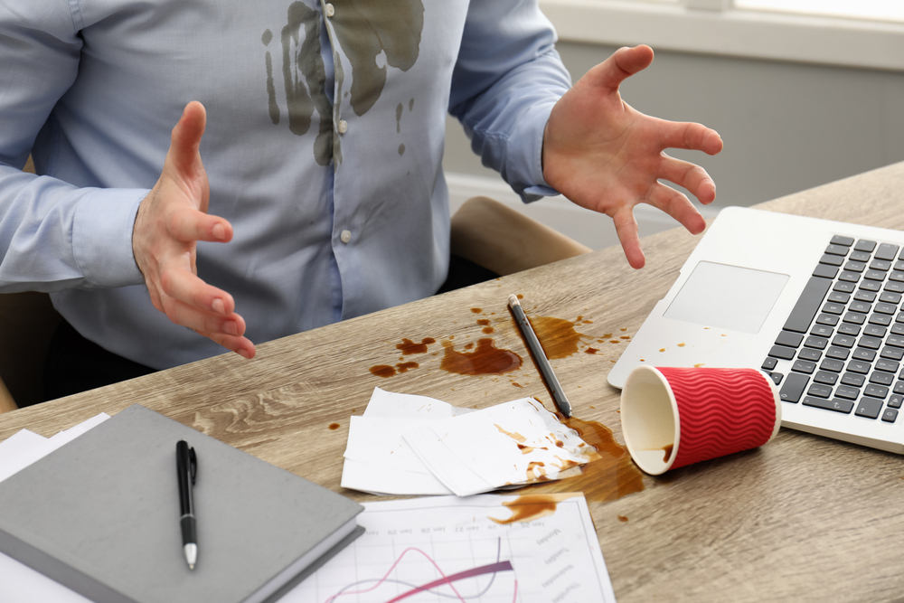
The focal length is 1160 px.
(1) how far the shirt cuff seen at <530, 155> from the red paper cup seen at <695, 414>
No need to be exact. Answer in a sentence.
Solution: The vector from the shirt cuff seen at <530, 155> to the red paper cup seen at <695, 414> has a length of 0.43 m.
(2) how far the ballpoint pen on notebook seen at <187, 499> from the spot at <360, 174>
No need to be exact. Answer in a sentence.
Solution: The vector from the ballpoint pen on notebook seen at <187, 499> to the spot at <360, 174> has a length of 0.48 m.
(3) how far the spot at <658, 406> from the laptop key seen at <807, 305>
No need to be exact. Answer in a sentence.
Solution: The vector from the spot at <658, 406> to the laptop key seen at <807, 305> has a length of 0.19 m.
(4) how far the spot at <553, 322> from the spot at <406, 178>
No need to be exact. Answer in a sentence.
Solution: The vector from the spot at <553, 322> to the spot at <406, 178> has a length of 0.31 m.
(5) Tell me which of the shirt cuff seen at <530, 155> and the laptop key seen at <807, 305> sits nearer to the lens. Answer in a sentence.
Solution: Between the shirt cuff seen at <530, 155> and the laptop key seen at <807, 305>, the one closer to the camera is the laptop key.
